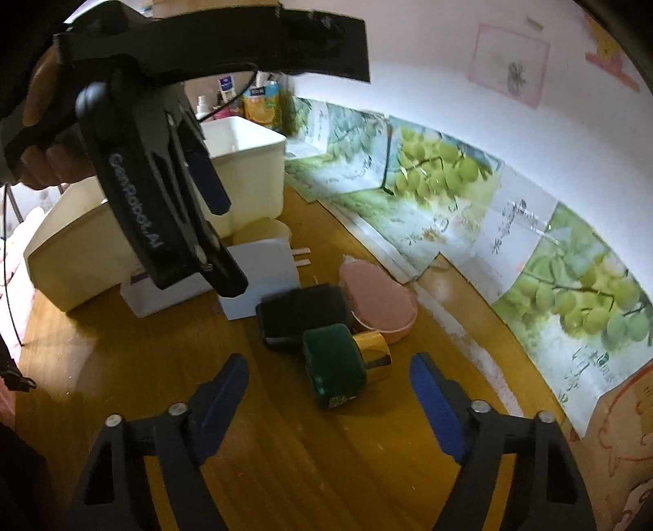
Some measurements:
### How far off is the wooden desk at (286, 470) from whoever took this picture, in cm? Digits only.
11

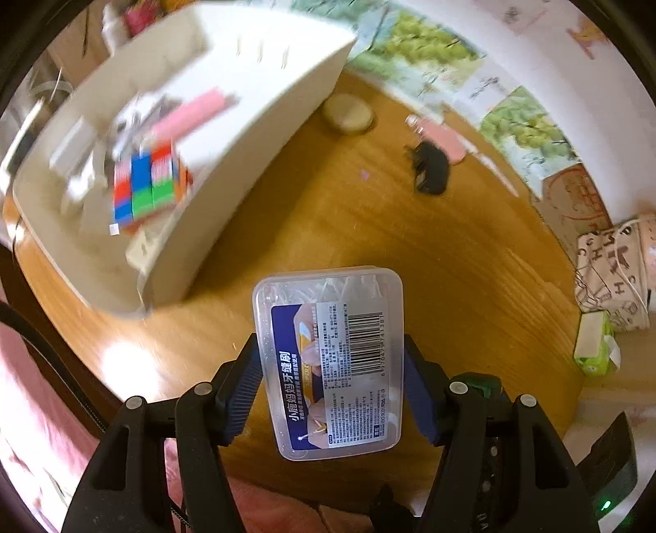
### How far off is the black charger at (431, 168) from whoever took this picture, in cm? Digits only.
22

